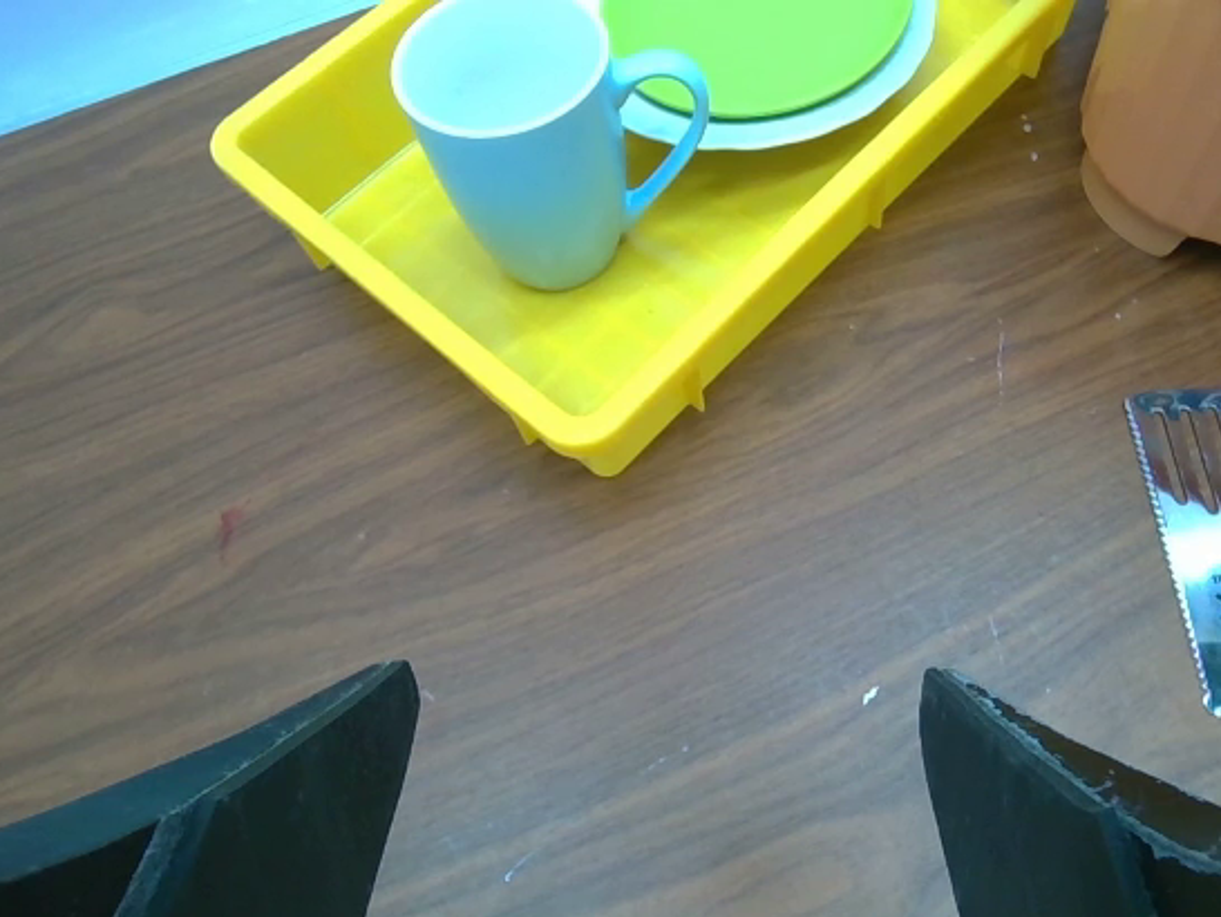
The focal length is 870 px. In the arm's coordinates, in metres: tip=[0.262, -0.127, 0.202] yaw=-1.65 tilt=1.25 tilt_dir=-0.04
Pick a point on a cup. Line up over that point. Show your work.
Cup: pixel (510, 88)
Spot straight below the gripper: (730, 813)
Error right in the image ≈ -0.079 m
Error up in the image ≈ 0.269 m
Image right, in the arm's axes = (cos(yaw), sin(yaw)) = (cos(-1.65), sin(-1.65)) = (-0.079, -0.997)
Image up, in the arm's axes = (-sin(yaw), cos(yaw)) = (0.997, -0.079)
Move = error right × image right + error up × image up = -0.079 × (-0.079, -0.997) + 0.269 × (0.997, -0.079) = (0.274, 0.058) m
New position = tip + move = (0.262, -0.127) + (0.274, 0.058) = (0.536, -0.069) m
Length of the move = √(0.274² + 0.058²) = 0.280 m
Lined up before moving (within 0.02 m)? 0.280 ≥ 0.02, so no
